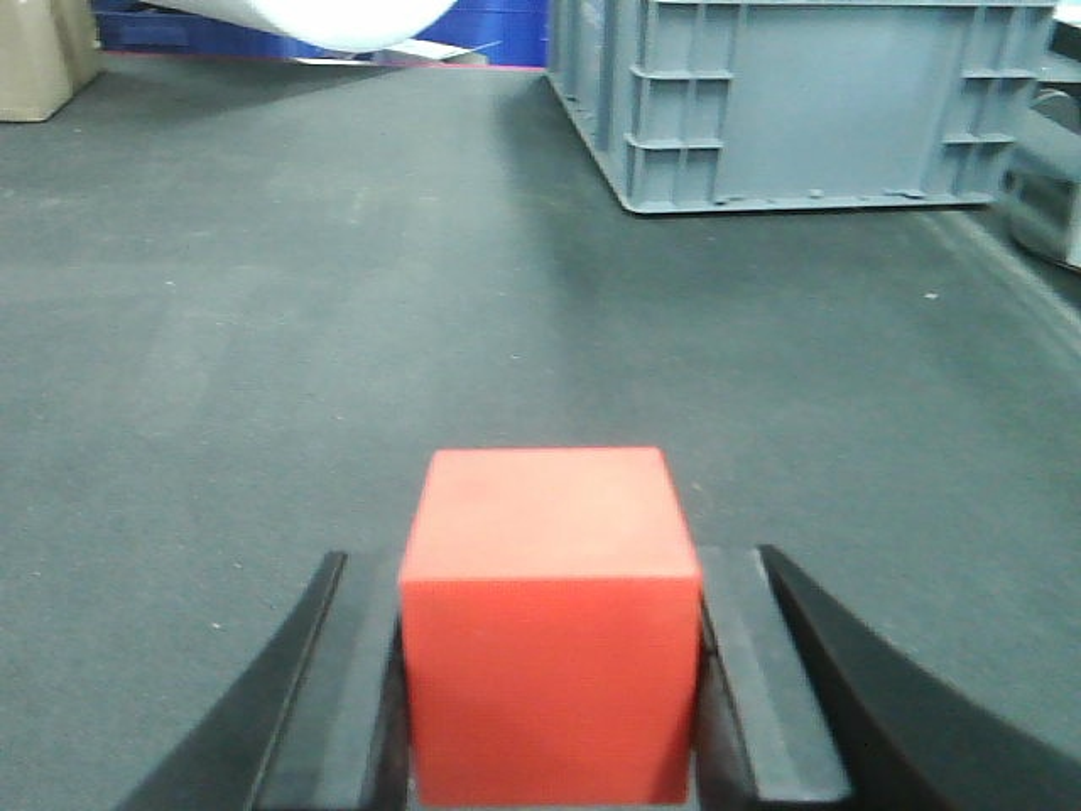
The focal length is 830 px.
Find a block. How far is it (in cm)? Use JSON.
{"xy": [551, 624], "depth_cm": 9.5}
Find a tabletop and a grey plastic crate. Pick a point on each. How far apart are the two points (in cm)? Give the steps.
Tabletop: at (255, 338), depth ≈ 64.4 cm
Grey plastic crate: at (811, 102), depth ≈ 81.6 cm
Gap in the image plane ≈ 53.6 cm
Depth gap = 81.6 - 64.4 = 17.2 cm
Total distance = sqrt(gap in the image plane^2 + depth gap^2) = sqrt(53.6^2 + 17.2^2) = 56.3 cm
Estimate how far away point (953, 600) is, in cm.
43.9
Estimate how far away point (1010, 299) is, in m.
0.733
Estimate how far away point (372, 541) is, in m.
0.463
